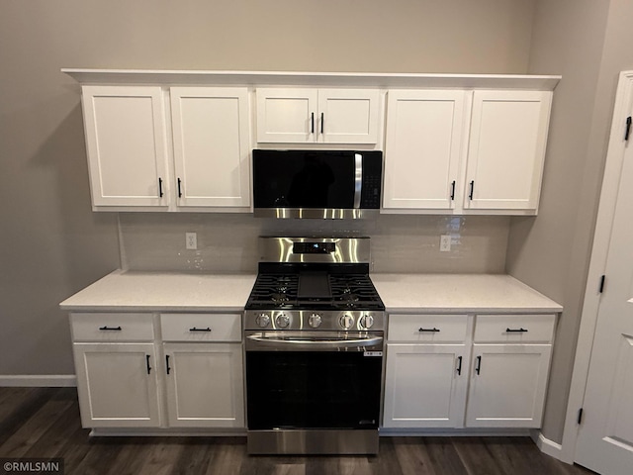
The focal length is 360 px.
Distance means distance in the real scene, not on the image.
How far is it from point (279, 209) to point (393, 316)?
906mm

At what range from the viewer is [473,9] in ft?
7.74

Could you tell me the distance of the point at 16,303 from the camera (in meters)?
2.63

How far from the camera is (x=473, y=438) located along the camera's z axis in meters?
2.28

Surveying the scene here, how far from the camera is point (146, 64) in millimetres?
2373

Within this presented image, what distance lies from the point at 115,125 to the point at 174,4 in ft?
2.91

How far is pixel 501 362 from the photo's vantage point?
212 centimetres

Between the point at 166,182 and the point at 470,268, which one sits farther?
the point at 470,268

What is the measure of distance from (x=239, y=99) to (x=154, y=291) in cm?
126

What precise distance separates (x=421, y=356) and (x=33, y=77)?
301cm

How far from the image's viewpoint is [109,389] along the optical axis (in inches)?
83.6

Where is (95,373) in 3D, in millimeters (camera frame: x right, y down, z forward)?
(-1281, 788, 2098)

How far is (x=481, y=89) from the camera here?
7.01ft

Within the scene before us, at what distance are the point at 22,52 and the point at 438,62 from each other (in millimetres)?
2705

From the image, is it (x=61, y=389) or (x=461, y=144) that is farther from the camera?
(x=61, y=389)

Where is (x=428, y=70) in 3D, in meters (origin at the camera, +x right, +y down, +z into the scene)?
(0.75, -1.11, 2.42)

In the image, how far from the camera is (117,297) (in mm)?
2111

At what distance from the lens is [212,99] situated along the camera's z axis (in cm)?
212

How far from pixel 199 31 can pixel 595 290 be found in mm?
2770

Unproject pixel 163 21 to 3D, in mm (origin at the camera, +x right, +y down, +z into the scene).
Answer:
(-981, -1387, 2324)

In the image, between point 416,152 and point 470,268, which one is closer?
point 416,152
